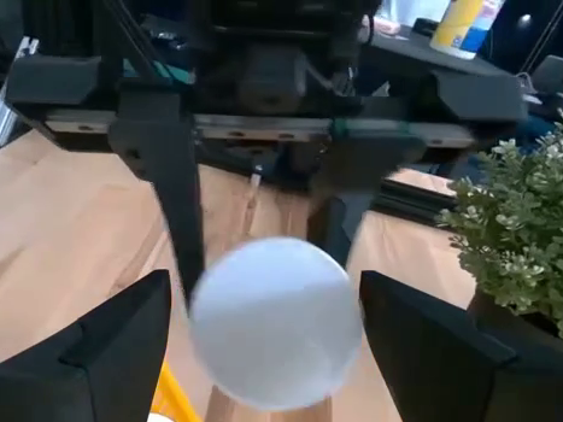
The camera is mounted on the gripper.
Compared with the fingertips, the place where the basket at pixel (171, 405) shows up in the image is lower.
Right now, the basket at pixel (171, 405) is 5.0 in from the gripper tips.
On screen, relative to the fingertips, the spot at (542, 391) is lower.
